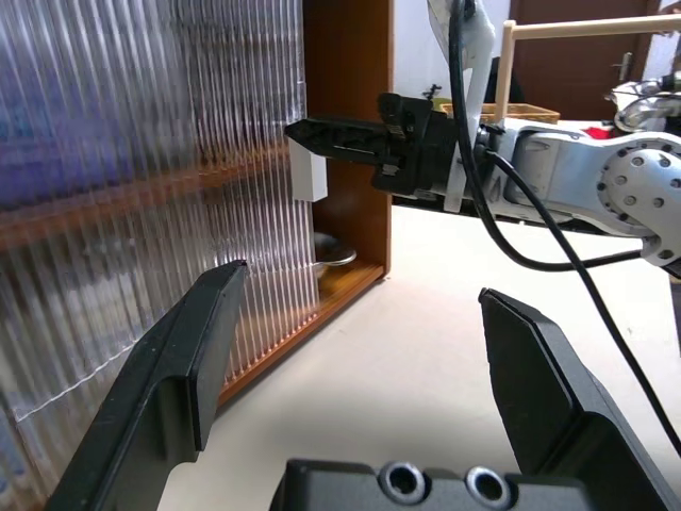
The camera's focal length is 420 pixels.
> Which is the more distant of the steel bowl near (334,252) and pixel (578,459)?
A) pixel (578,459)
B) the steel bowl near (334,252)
B) the steel bowl near (334,252)
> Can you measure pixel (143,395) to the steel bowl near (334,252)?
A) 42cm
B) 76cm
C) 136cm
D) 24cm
A) 42cm
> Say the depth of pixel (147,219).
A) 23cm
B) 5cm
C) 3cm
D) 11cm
A) 23cm
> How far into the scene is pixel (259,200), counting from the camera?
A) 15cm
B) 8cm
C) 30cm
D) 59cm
C) 30cm
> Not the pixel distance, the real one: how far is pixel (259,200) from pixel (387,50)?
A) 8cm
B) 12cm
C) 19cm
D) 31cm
C) 19cm
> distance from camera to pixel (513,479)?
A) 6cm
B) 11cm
A) 6cm
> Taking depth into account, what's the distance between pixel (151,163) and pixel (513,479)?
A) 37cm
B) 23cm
B) 23cm
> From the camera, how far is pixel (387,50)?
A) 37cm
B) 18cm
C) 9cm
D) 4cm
A) 37cm
